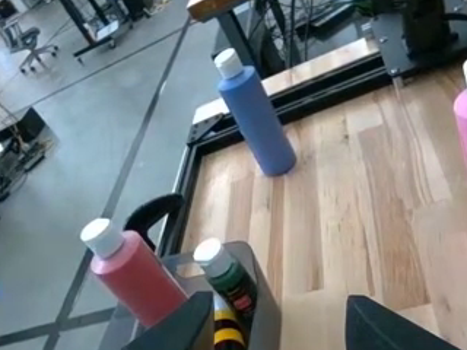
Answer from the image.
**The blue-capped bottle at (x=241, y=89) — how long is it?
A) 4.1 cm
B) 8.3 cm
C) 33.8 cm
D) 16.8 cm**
D

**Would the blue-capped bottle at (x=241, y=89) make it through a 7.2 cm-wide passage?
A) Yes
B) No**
A

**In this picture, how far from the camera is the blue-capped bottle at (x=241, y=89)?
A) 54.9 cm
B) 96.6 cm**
A

